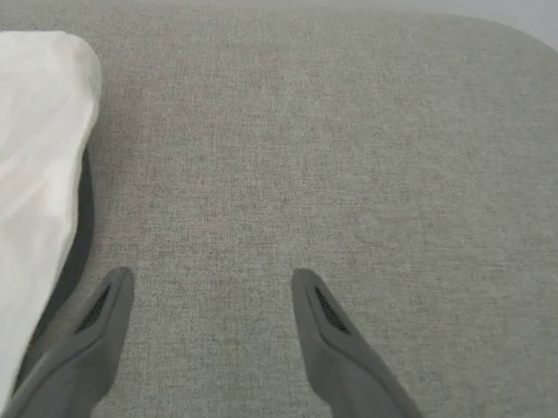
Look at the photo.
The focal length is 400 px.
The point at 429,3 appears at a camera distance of 16.0 in.
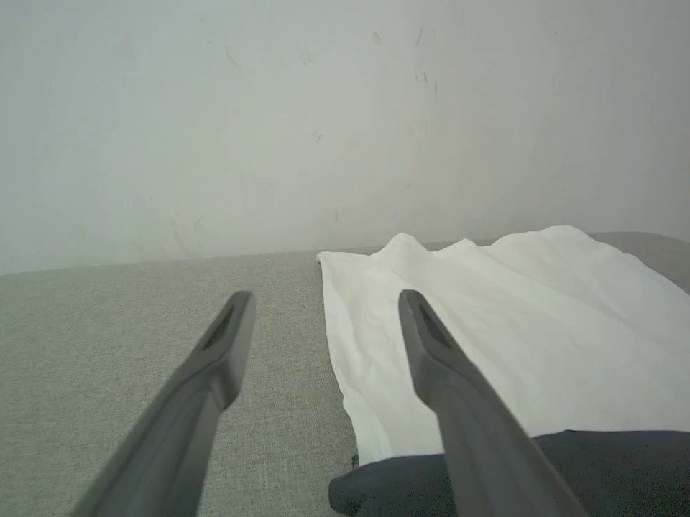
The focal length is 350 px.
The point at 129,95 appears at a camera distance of 18.4 in.
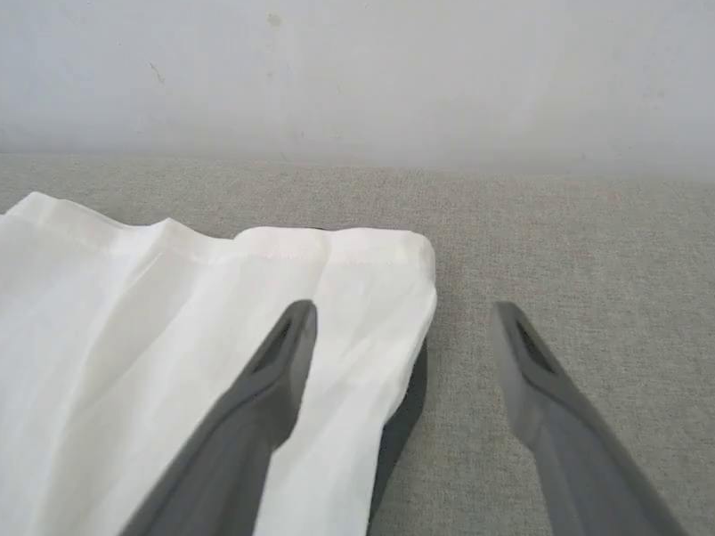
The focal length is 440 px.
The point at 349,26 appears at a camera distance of 13.3 in.
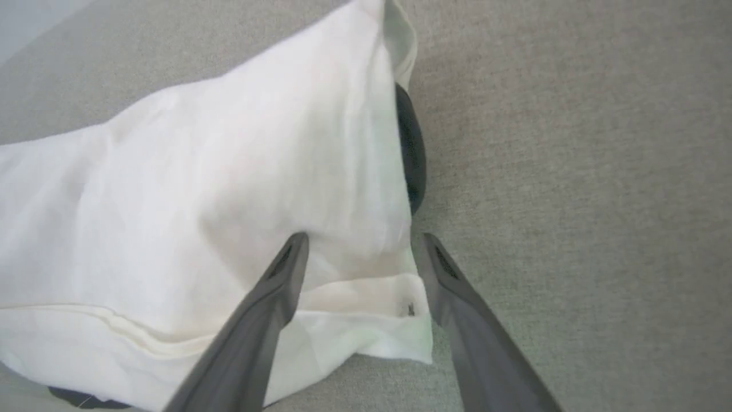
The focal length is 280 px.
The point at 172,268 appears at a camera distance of 4.6 in.
